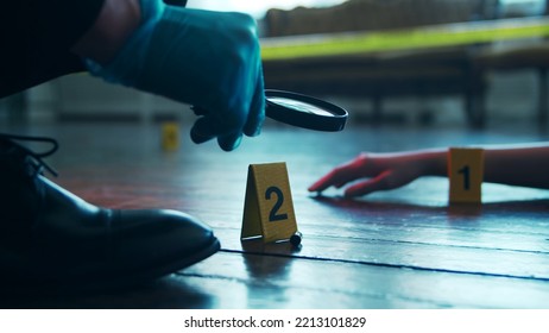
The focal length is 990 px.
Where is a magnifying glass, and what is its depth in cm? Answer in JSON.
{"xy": [301, 111], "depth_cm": 109.8}
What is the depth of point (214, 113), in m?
0.993
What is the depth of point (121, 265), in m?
0.979
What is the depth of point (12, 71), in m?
1.013
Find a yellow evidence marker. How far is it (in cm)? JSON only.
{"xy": [267, 203], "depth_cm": 118.0}
